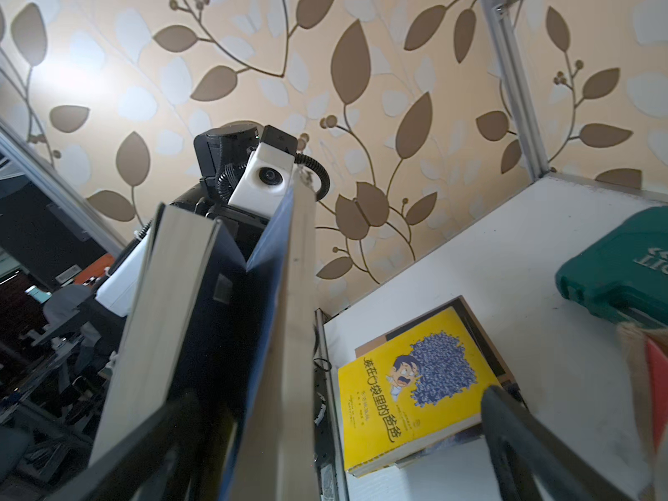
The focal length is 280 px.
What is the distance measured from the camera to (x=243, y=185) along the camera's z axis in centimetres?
25.3

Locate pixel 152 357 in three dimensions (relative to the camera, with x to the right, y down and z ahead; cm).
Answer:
(-5.5, 3.0, 8.5)

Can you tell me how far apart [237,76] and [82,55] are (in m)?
0.307

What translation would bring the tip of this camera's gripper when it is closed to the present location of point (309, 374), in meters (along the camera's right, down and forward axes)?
(-0.008, -0.015, -0.012)

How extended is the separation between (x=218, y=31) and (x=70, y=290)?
0.531 metres

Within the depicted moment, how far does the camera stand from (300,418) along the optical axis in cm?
7.8

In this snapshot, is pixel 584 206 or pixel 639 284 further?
pixel 584 206

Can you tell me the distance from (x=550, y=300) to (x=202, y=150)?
0.577m

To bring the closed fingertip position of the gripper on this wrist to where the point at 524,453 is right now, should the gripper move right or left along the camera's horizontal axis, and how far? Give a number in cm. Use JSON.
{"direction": "right", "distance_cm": 4.9}

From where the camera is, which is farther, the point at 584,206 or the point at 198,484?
the point at 584,206

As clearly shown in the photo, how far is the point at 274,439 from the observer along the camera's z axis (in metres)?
0.076

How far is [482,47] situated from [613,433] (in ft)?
2.365

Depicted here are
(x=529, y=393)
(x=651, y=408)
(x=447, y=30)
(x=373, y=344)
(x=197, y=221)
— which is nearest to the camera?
(x=197, y=221)

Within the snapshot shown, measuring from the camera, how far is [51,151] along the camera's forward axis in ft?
2.051

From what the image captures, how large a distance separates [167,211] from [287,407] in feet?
0.228

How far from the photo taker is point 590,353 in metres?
0.395

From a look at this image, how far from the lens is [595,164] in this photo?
631 mm

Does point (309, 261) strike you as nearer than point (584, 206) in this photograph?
Yes

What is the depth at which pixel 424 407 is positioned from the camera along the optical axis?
1.185 feet

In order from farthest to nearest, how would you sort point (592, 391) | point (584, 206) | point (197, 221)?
point (584, 206) > point (592, 391) > point (197, 221)

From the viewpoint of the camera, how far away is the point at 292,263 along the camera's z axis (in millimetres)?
93

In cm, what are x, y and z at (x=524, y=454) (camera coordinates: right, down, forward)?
(5.0, 5.0, 7.4)

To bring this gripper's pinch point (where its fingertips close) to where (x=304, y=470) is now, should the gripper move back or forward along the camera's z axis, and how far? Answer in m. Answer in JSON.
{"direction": "back", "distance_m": 0.021}

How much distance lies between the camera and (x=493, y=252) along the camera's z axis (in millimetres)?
635

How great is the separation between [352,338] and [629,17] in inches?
29.03

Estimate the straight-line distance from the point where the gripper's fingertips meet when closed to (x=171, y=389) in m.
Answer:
0.051

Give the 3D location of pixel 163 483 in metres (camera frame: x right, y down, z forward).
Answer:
(-0.049, 0.062, 0.081)
